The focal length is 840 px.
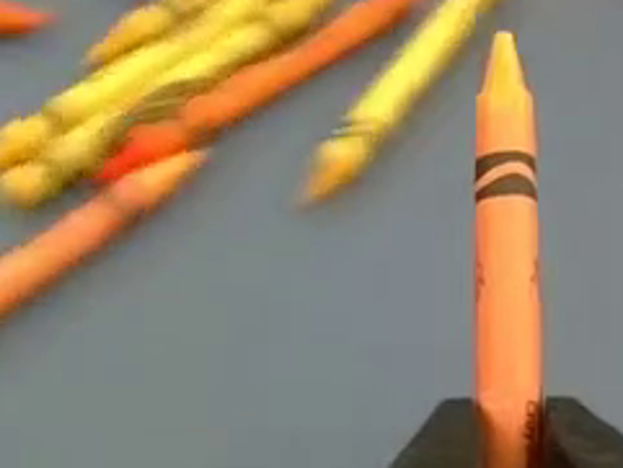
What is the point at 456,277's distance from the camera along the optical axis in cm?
18.8

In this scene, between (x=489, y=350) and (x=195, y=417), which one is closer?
(x=489, y=350)

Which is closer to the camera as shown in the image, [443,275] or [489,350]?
[489,350]

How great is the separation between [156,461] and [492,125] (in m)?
0.095

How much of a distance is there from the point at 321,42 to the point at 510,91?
3.81 inches

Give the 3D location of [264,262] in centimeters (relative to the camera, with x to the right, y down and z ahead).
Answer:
(-0.9, 0.7, 18.7)

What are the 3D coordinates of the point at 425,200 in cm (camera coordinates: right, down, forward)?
(2.7, -0.8, 19.7)

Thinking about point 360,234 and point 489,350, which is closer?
point 489,350

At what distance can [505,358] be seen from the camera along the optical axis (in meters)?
0.102

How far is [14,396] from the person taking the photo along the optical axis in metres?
0.171

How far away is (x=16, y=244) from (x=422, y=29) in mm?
109

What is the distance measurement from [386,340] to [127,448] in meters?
0.057

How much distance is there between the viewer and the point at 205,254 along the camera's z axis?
0.613 feet

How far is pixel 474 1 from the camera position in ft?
0.717

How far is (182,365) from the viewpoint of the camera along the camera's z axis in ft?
0.574

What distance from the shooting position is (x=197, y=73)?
0.200 meters

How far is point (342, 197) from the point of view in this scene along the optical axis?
0.196 metres

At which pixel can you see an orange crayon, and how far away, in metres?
(502, 236), 0.110 metres
